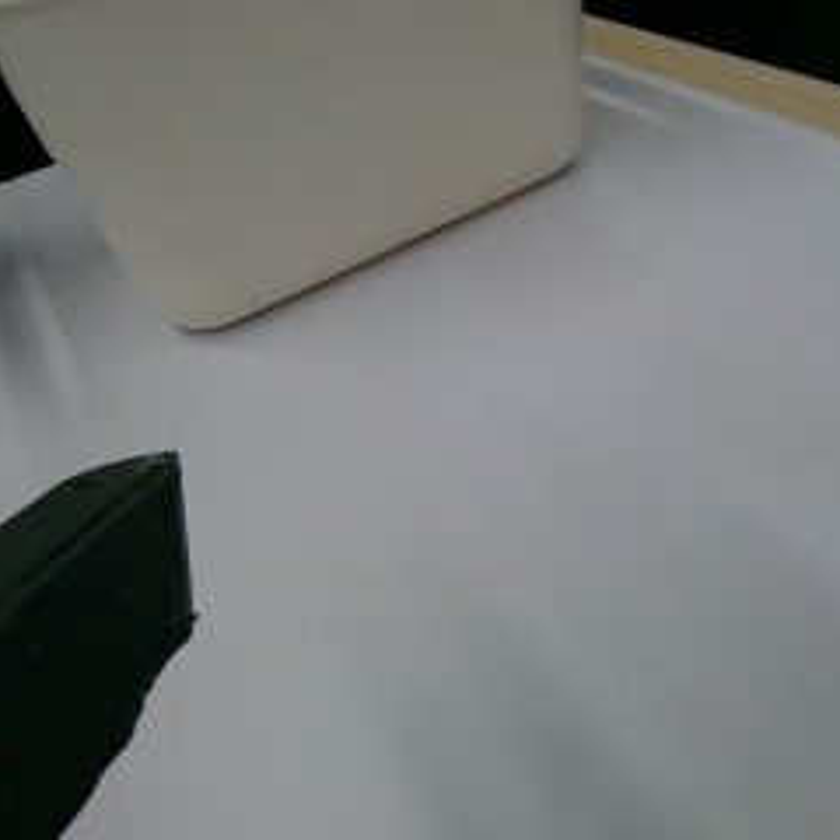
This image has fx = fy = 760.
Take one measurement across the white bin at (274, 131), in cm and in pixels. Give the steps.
Physical size ≈ 23.3 cm
Edge pixels: (61, 164), (565, 164)
Size in the image = 565 - 61 = 504 px
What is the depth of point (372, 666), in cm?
21.9
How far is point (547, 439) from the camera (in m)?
0.272
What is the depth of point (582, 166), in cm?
41.1
